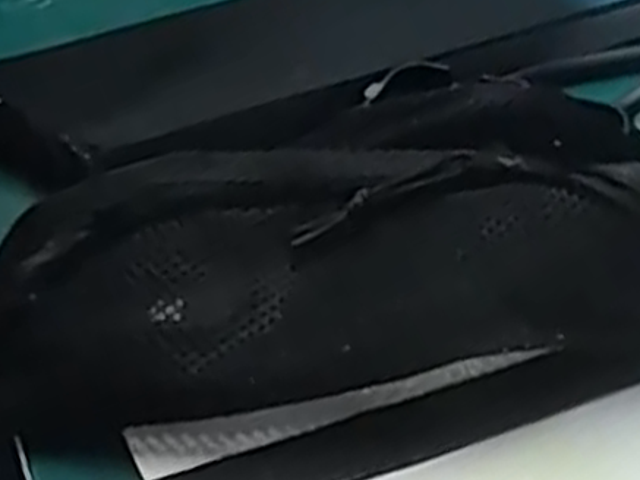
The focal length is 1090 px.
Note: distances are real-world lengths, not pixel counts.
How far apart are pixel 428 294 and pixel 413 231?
2.5 centimetres

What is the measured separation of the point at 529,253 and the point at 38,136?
0.773 feet

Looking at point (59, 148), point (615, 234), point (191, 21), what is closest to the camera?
point (615, 234)

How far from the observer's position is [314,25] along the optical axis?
1.655 feet

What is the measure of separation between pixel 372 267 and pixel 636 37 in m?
0.232

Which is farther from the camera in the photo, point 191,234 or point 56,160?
point 56,160

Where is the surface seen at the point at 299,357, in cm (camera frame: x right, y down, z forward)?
(-0.7, 3.9, 35.9)

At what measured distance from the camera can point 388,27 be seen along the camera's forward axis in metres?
0.493

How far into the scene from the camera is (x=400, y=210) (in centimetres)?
37.4

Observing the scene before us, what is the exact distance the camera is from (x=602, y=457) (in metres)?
0.347

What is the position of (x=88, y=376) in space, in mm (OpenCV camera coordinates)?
(-78, 46, 373)

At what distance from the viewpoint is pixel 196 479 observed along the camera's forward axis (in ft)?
1.163

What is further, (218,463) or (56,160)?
(56,160)

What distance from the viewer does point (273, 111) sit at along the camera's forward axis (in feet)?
1.521

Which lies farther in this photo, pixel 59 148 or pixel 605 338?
pixel 59 148

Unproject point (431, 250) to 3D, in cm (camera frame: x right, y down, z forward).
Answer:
(3.7, 0.4, 36.0)

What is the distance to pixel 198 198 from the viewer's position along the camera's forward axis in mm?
378

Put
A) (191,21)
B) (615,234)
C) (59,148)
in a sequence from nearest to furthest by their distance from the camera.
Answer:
(615,234) < (59,148) < (191,21)

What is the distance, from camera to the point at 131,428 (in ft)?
1.214

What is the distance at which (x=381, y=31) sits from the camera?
490mm

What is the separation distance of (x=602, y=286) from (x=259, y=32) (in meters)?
0.229

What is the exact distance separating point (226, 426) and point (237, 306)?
4.1 centimetres
